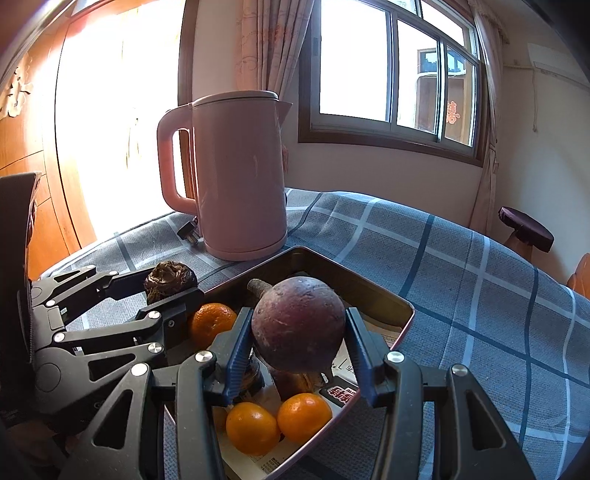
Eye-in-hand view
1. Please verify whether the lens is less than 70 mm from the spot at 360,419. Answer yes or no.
No.
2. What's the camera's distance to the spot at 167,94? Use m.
0.704 m.
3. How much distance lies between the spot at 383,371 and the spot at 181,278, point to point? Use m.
0.137 m.
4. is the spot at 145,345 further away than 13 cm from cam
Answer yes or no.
No.
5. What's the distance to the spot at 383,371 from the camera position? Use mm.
69 mm.
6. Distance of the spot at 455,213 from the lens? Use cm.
166.9 cm.
